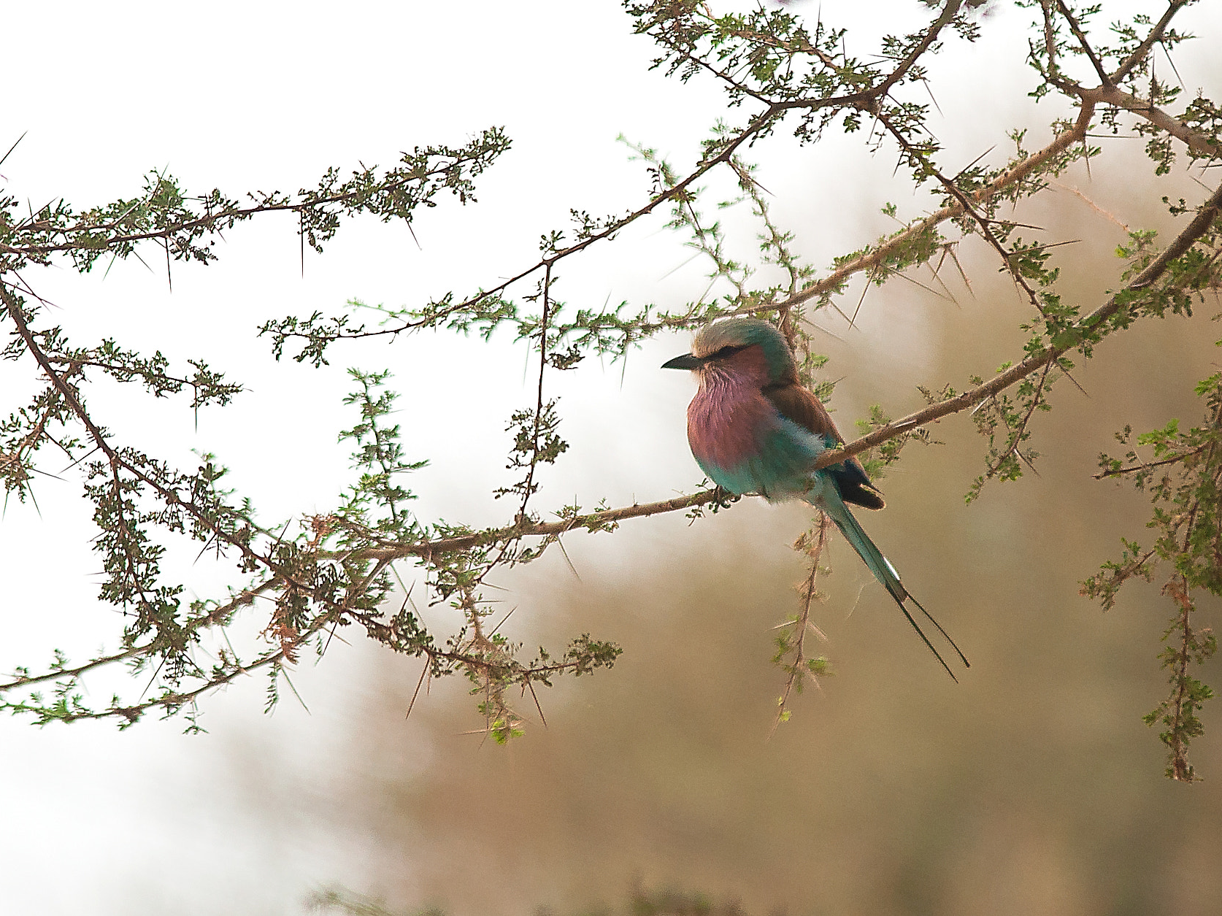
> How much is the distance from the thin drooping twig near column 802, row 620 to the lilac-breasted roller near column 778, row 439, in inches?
6 inches
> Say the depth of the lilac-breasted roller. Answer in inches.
40 inches
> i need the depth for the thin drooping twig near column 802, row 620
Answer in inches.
42 inches
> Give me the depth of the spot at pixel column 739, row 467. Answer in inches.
40 inches
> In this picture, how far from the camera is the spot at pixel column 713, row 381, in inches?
42 inches
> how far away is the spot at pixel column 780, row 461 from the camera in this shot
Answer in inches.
40 inches
